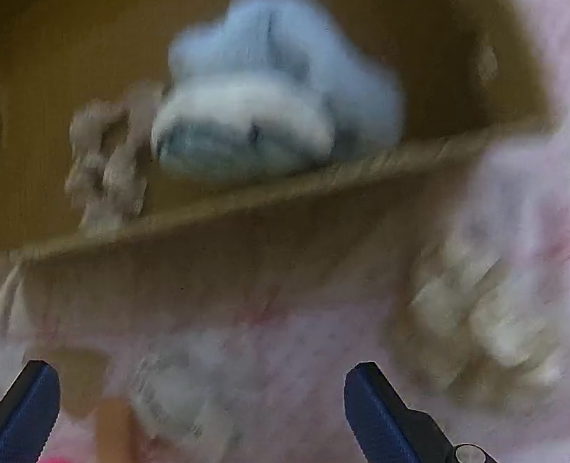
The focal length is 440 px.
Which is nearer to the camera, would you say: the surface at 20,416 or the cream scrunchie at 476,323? the surface at 20,416
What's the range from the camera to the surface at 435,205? roughly 16.3 centimeters
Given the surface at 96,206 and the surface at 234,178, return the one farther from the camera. the surface at 96,206
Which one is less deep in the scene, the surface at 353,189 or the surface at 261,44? the surface at 261,44
